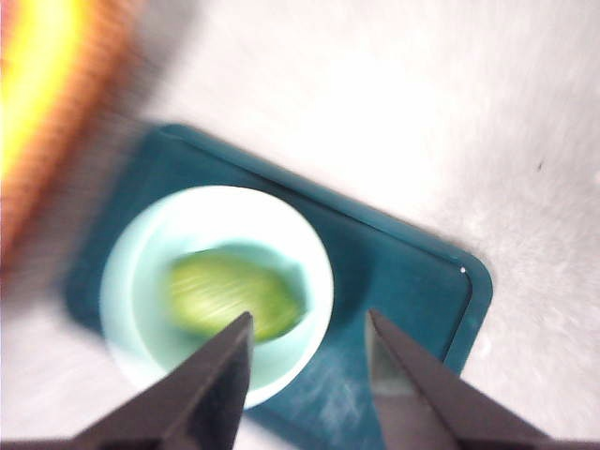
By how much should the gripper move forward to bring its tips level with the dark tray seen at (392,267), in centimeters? 14.6
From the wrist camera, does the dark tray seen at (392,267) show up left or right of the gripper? right
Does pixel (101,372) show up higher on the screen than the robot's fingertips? no
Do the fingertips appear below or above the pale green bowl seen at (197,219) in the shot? below
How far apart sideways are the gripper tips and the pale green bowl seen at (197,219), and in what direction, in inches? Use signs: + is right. -2.7
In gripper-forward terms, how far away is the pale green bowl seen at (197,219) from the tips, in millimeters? 137
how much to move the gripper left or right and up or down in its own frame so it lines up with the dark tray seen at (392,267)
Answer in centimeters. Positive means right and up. 5.6, -5.6
